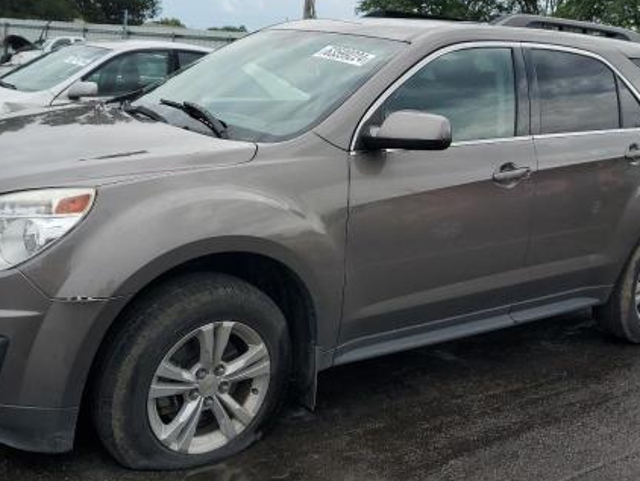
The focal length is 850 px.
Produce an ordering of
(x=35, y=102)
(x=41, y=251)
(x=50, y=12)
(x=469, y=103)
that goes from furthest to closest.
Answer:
1. (x=50, y=12)
2. (x=35, y=102)
3. (x=469, y=103)
4. (x=41, y=251)

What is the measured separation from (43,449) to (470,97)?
2.48 m

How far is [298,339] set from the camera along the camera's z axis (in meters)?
3.59

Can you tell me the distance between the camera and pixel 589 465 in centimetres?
366

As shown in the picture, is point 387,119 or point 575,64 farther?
point 575,64

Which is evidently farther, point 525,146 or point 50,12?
point 50,12

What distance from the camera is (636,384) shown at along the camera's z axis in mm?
4634

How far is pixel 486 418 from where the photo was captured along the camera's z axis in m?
4.05

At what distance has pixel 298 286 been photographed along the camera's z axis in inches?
136

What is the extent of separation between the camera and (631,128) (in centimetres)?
478

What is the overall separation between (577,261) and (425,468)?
160cm

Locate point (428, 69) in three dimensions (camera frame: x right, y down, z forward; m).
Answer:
(0.50, -0.79, 3.90)

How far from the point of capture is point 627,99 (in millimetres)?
4816

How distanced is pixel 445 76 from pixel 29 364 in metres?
2.27

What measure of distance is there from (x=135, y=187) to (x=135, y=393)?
29.4 inches

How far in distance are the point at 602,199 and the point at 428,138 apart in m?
1.54

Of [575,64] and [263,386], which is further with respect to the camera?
[575,64]

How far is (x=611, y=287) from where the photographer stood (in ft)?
16.0

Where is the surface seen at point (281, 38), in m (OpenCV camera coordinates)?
(-0.20, -1.05, 4.41)

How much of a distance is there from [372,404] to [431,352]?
2.85 feet

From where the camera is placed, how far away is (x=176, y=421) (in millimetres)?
3222

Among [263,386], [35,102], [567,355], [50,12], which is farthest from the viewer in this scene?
[50,12]

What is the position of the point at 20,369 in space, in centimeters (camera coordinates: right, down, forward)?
(-102, 44, 285)
